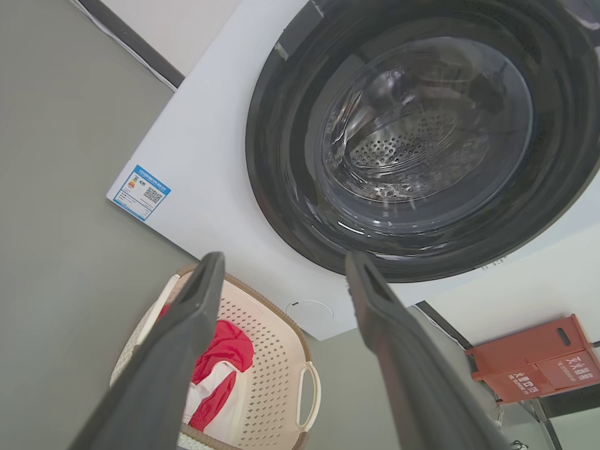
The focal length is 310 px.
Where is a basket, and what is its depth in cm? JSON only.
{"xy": [267, 425], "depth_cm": 48.9}
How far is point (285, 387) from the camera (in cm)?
52.6
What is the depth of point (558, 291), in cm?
118.7
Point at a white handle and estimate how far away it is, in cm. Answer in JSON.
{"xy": [308, 367], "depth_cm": 53.4}
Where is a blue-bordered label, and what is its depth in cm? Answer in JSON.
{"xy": [142, 194], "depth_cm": 55.8}
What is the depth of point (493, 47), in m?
0.35
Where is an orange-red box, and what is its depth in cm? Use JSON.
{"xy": [539, 363], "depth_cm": 124.4}
